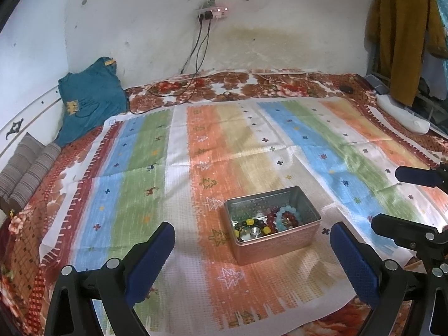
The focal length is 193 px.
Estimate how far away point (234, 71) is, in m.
1.034
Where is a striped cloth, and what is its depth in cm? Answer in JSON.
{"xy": [148, 165], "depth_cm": 47.0}
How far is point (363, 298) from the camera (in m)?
0.060
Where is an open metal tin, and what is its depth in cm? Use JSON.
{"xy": [277, 248], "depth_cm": 28.6}
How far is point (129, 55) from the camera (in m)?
0.811
